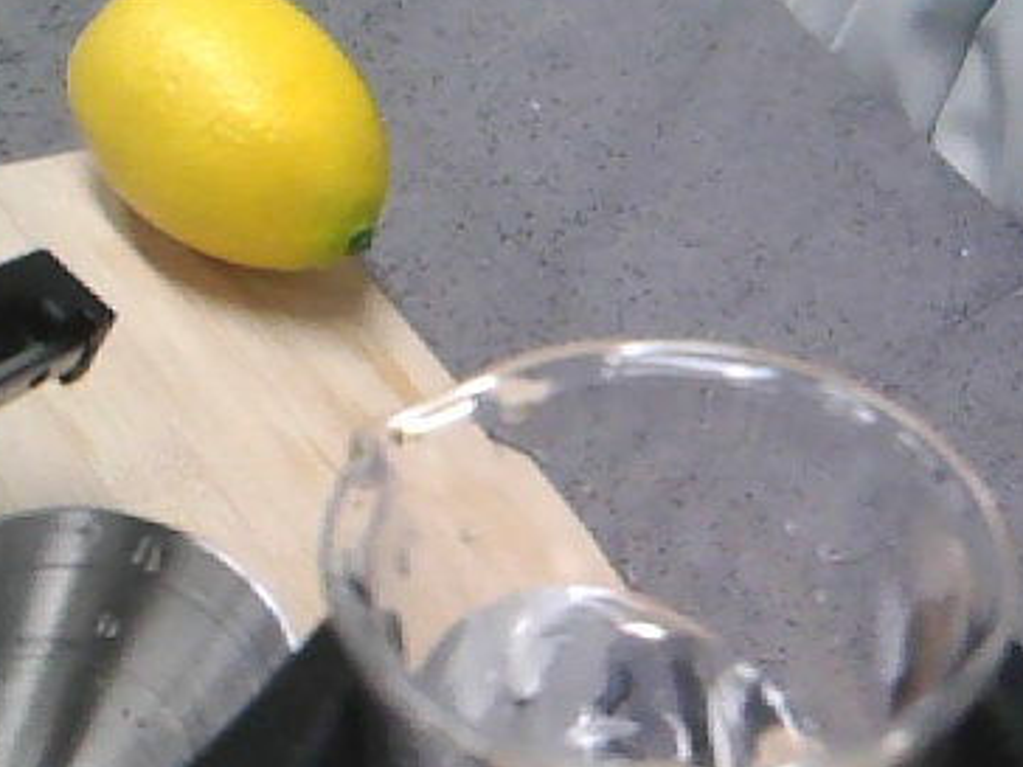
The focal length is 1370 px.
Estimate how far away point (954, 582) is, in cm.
10.2
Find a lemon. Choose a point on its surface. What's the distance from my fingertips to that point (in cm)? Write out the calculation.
Where the fingertips would meet: at (673, 712), depth ≈ 11.7 cm
Lemon: at (226, 116), depth ≈ 32.3 cm
Ahead = object depth - fingertip depth = 32.3 - 11.7 = 20.6 cm
Right of the fingertips ≈ -10.3 cm
Down from the fingertips ≈ -8.4 cm
Straight-line distance = √(ahead² + right² + down²) = √(20.6² + (-10.3)² + (-8.4)²) = 24.5 cm
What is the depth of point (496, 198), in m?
0.46
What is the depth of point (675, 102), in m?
0.55
